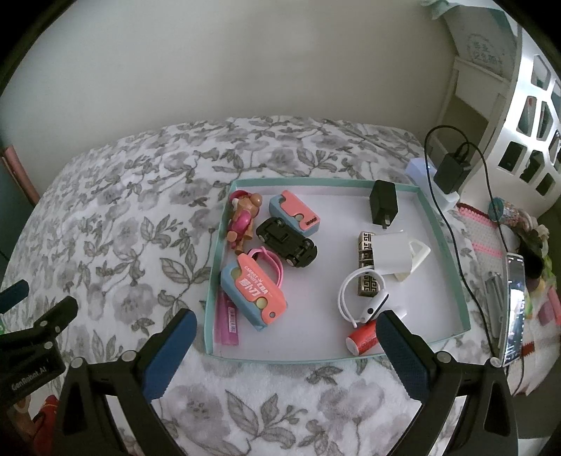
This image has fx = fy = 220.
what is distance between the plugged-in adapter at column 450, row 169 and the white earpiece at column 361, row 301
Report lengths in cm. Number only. 25.9
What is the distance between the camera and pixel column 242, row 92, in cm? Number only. 44.7
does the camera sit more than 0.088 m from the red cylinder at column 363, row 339 yes
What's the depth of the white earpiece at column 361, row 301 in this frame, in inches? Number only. 8.7
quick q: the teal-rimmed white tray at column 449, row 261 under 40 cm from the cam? yes
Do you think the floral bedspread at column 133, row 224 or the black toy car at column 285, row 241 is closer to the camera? black toy car
